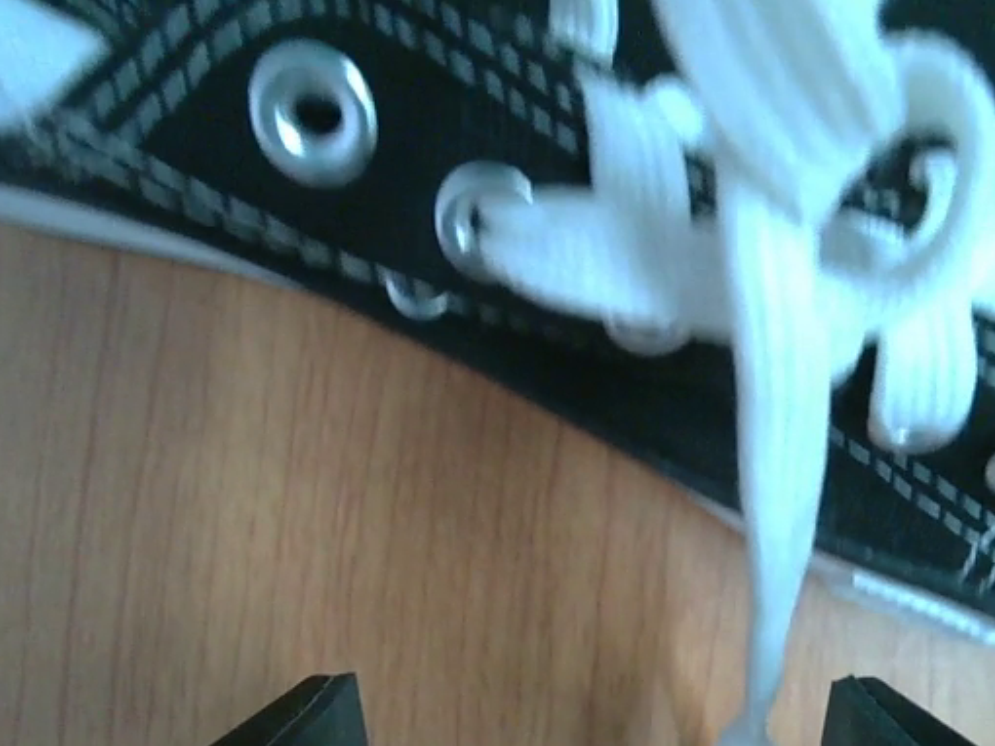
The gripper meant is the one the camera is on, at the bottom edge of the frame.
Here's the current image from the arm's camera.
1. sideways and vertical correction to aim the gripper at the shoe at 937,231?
Right: 3.3 centimeters and up: 5.9 centimeters.
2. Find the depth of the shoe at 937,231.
7.4 centimeters.
